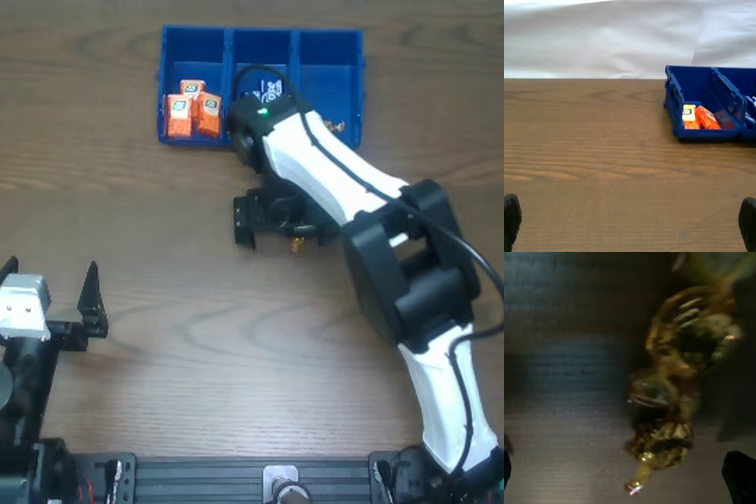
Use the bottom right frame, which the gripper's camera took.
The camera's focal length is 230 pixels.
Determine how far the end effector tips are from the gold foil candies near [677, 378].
1.9 inches
